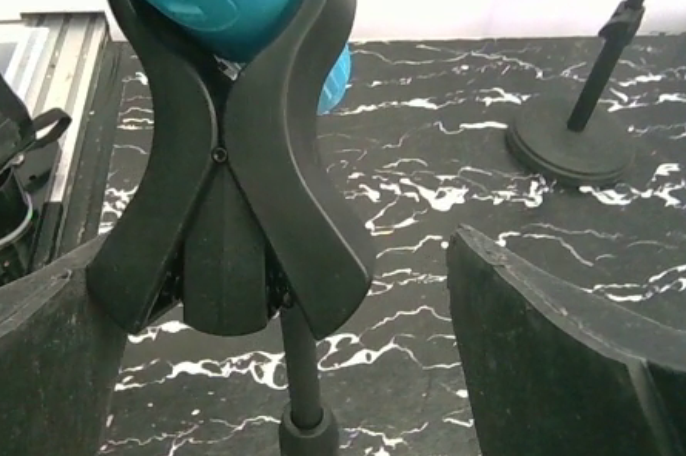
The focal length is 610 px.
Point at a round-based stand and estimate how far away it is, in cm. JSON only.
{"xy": [592, 157], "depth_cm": 54.2}
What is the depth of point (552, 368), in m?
0.09
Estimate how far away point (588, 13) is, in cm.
74.7
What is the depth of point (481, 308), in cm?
12.0
